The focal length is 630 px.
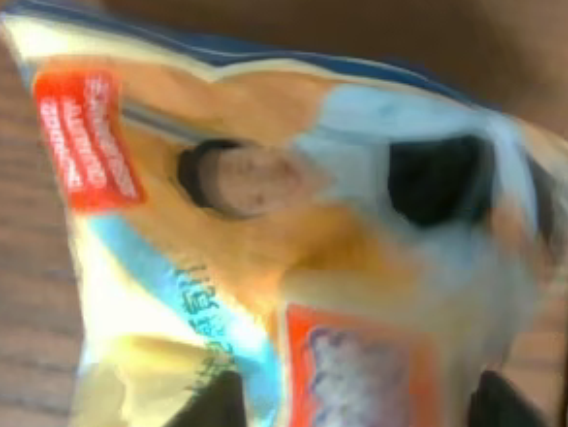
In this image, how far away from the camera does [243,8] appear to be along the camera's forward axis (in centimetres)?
16.6

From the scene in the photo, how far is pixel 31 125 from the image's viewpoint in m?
0.16

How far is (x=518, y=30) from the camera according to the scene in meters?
0.17

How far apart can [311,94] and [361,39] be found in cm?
4.6

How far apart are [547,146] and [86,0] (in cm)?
13.1

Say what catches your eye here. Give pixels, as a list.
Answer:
- bag (289, 241)

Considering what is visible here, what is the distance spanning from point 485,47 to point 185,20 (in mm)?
83

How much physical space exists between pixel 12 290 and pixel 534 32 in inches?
6.15

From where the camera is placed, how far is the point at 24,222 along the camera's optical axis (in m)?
0.16

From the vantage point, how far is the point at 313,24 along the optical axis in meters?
0.17

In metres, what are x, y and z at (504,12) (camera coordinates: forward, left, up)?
(0.173, -0.063, 0.058)

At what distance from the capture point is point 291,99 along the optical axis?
0.13 meters

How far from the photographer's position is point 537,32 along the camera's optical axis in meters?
0.17

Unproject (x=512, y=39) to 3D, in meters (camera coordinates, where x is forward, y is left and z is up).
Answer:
(0.173, -0.066, 0.050)

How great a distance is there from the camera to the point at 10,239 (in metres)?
0.16
